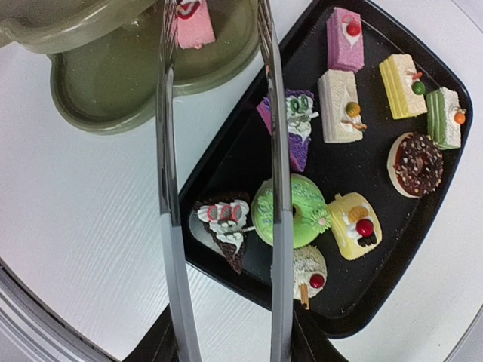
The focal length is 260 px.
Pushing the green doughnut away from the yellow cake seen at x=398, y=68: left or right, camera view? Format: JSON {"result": "left"}
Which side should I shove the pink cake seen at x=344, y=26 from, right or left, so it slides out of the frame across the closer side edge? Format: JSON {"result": "left"}
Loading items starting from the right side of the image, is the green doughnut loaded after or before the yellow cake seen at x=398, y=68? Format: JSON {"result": "after"}
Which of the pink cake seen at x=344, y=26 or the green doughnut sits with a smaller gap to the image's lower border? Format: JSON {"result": "the green doughnut"}
